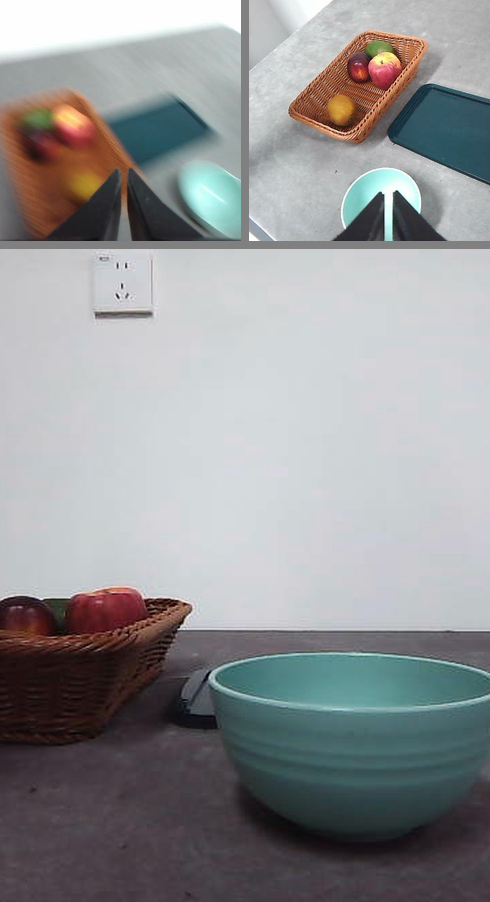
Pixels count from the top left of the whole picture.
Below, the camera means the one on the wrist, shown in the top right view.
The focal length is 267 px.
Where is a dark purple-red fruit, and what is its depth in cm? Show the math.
Pixel: (357, 66)
Edge pixels: (357, 82), (358, 52)
Span in the image = √((358 - 357)² + (82 - 52)²) = 30 px
Actual span ≈ 6.7 cm
Depth = focal length · actual span / span in the image = 267 · 6.7 / 30 = 59.6 cm
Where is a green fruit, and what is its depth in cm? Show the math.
Pixel: (379, 48)
Edge pixels: (364, 50), (391, 45)
Span in the image = √((391 - 364)² + (50 - 45)²) = 27 px
Actual span ≈ 6.4 cm
Depth = focal length · actual span / span in the image = 267 · 6.4 / 27 = 63.3 cm
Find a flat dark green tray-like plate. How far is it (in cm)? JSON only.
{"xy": [474, 137], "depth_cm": 47.5}
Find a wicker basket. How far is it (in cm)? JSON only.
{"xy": [320, 110], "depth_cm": 61.5}
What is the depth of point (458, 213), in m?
0.408
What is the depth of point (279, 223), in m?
0.475
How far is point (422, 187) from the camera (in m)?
0.449
